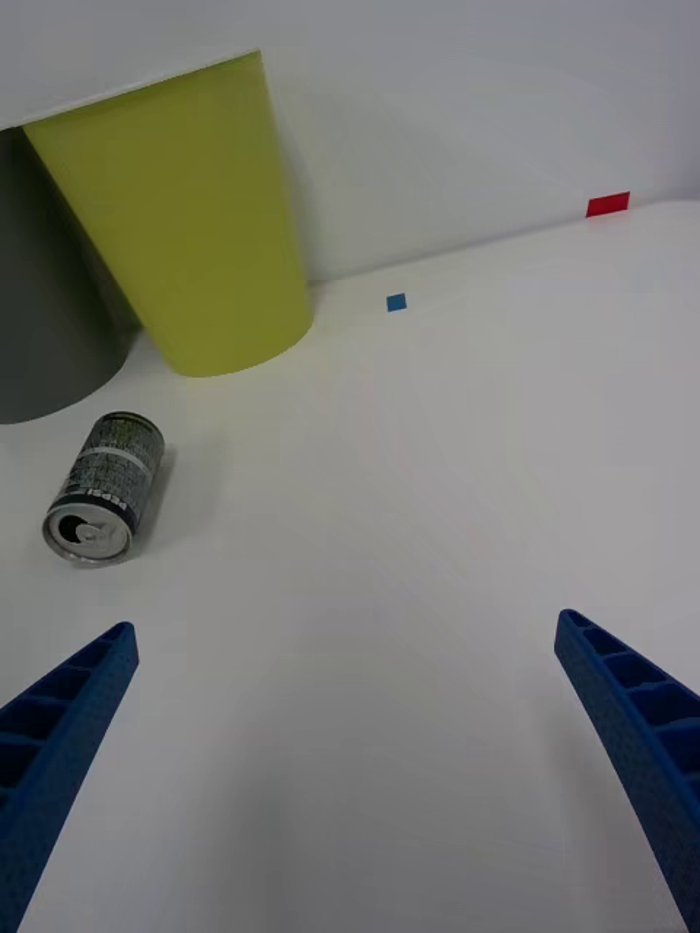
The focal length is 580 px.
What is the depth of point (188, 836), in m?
0.22
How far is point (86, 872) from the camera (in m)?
0.22
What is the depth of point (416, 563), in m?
0.30
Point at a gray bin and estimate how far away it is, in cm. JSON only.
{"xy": [44, 306], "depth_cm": 50.9}
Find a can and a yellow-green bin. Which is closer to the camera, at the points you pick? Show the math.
Can: at (104, 487), depth ≈ 34.5 cm
Yellow-green bin: at (191, 235), depth ≈ 44.5 cm
Depths: 34.5 < 44.5
Closer to the camera: can
